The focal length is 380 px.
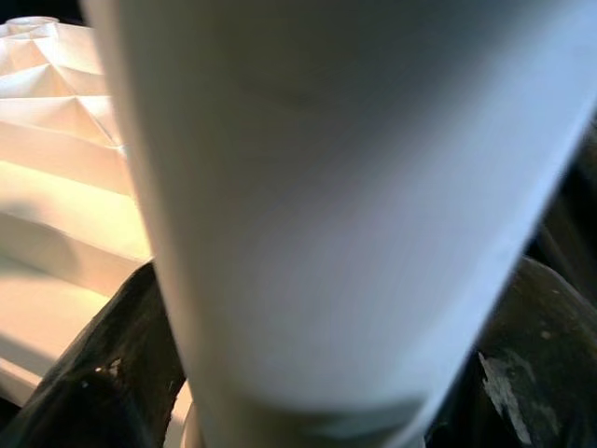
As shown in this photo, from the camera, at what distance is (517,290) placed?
0.218 feet

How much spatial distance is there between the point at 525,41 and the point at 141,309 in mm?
76

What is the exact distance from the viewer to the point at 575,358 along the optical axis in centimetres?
5.6

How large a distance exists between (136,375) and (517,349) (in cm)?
6.5

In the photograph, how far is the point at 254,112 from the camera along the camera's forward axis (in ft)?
0.170

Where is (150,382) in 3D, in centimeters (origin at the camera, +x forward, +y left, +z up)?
(6.7, 2.7, -2.9)

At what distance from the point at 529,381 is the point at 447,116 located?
0.045m

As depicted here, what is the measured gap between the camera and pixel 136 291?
6.8cm

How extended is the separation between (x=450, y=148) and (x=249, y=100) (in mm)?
29

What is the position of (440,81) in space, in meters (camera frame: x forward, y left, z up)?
(0.052, -0.020, 0.019)

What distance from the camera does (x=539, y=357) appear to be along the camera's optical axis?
0.060 meters

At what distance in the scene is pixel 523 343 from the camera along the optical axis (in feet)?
0.207

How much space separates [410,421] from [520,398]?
1.8cm

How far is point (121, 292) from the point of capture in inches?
2.72

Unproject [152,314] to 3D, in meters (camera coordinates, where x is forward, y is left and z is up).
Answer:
(0.065, 0.026, -0.017)

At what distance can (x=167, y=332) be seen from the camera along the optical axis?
0.223ft

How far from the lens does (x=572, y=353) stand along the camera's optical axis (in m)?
0.056
